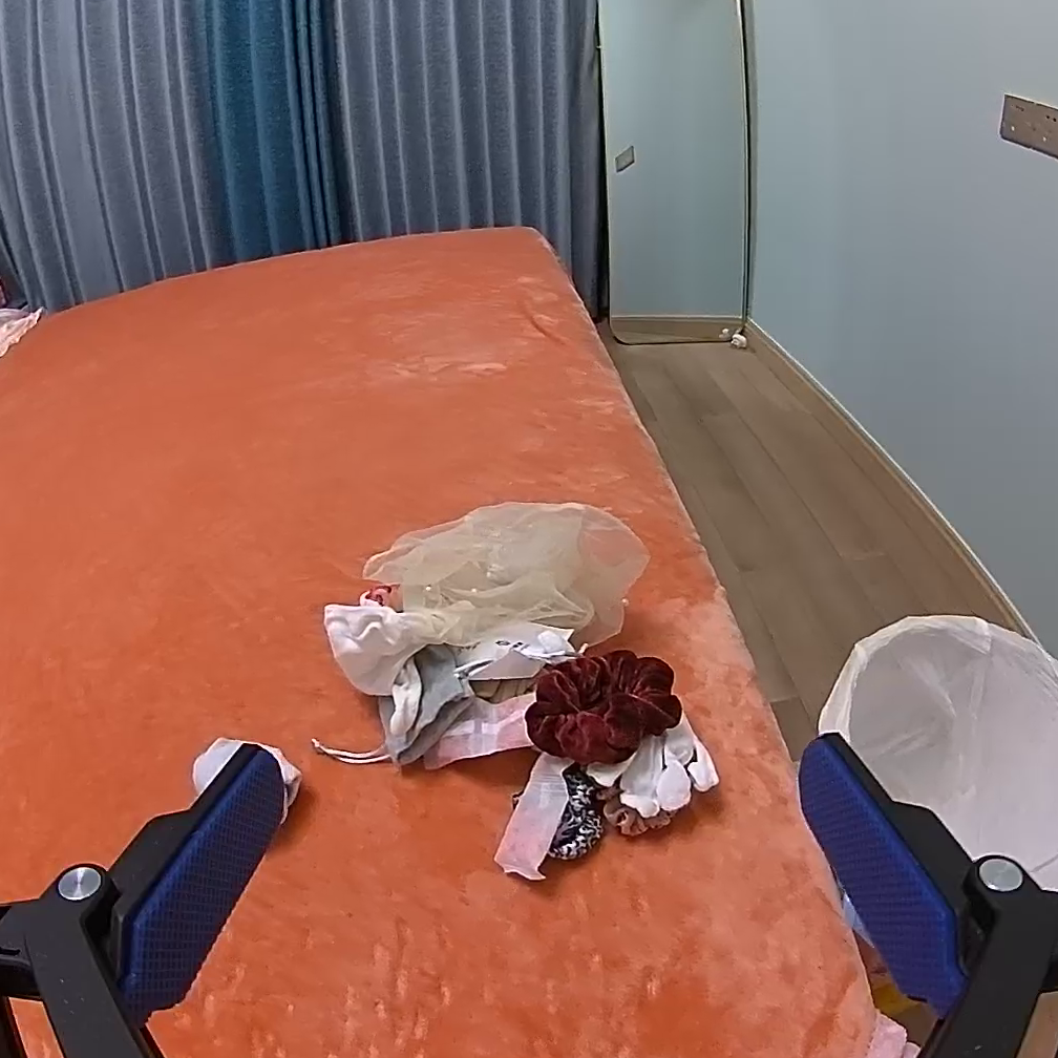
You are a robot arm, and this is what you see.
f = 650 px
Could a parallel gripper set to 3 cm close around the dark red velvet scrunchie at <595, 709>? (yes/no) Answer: no
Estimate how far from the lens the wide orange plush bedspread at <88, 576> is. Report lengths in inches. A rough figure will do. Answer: The wide orange plush bedspread at <88, 576> sits about 20 in away.
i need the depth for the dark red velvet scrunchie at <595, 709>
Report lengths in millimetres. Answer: 333 mm.
